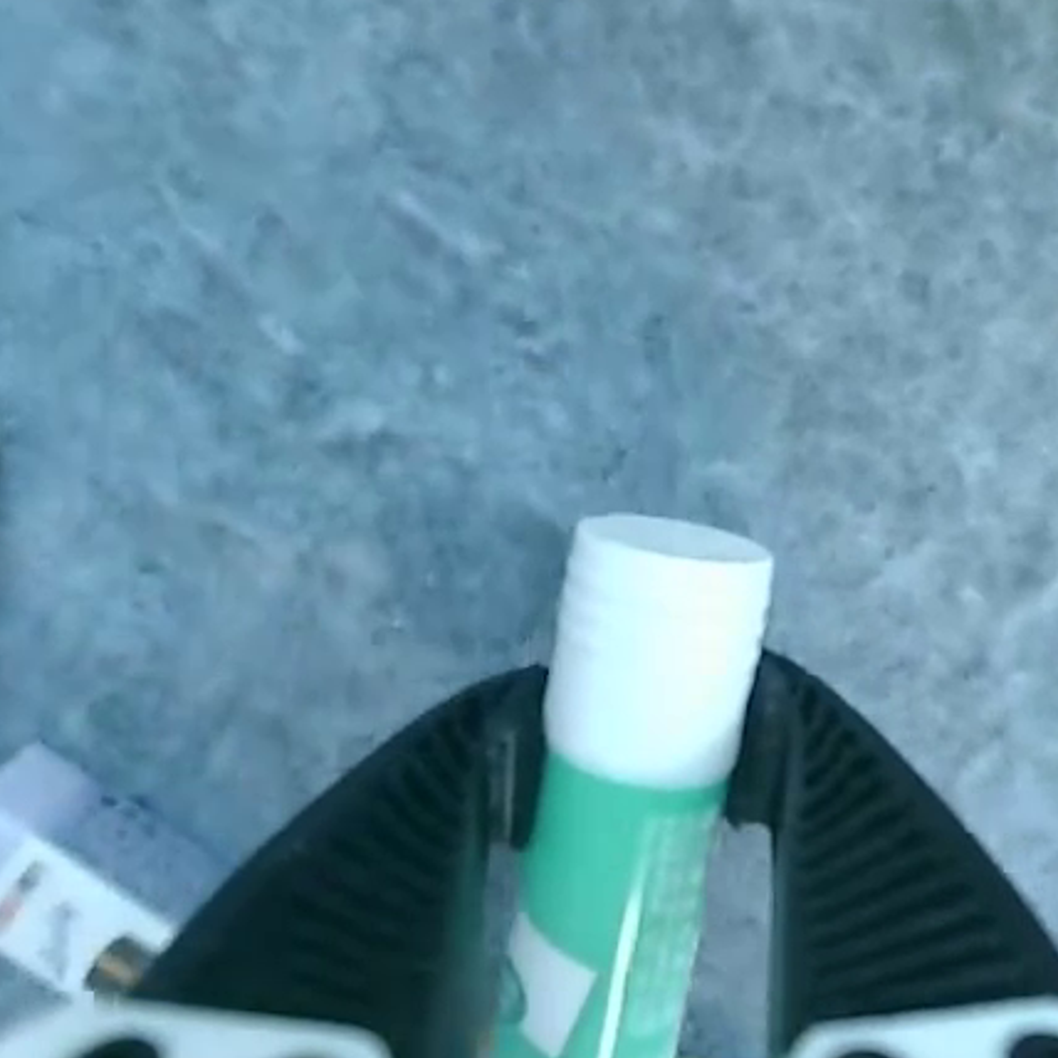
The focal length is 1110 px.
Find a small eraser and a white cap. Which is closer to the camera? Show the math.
Small eraser: pixel (18, 886), depth ≈ 13.0 cm
White cap: pixel (656, 601), depth ≈ 10.9 cm
Comparison: 10.9 < 13.0
Closer to the camera: white cap
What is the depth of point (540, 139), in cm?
12.4
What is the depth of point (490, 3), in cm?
12.0
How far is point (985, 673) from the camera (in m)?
0.14
